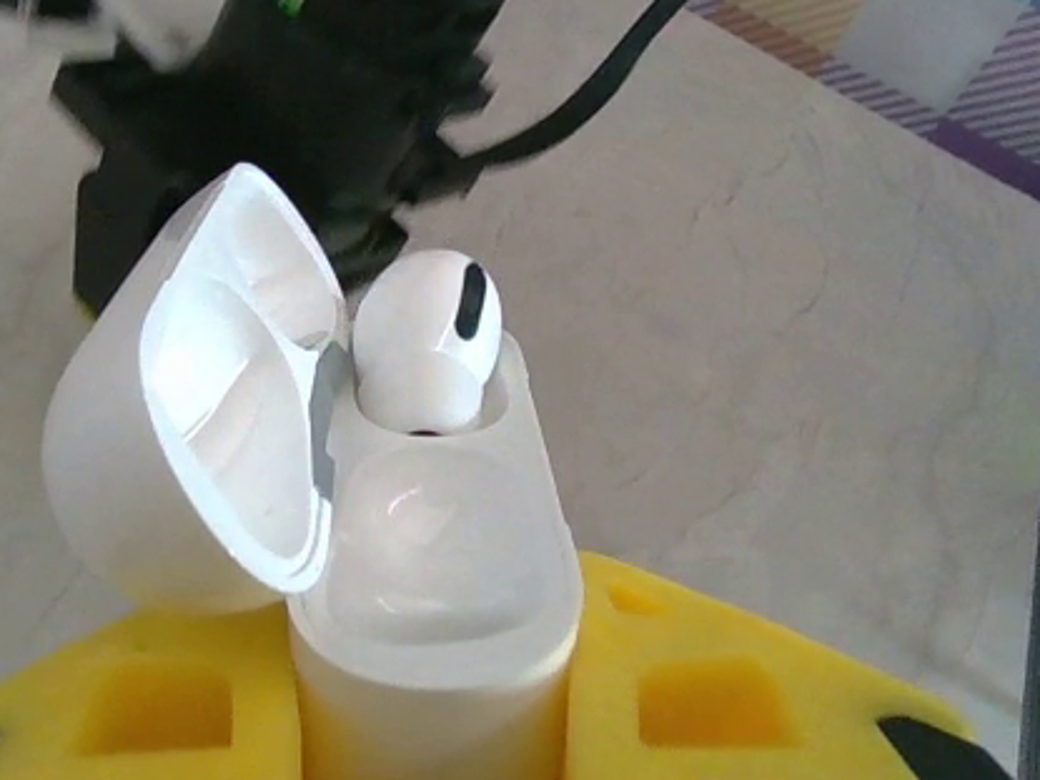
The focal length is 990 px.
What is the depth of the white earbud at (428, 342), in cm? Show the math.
Real size ≈ 1.5 cm
Opposite edges: (352, 342), (499, 342)
Size in the image = 499 − 352 = 147 px
Depth = focal length × real size ÷ size in the image = 990 × 1.5 ÷ 147 = 10.1 cm
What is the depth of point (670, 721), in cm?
6.7
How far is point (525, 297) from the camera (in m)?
0.41
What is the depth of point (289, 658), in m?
0.07
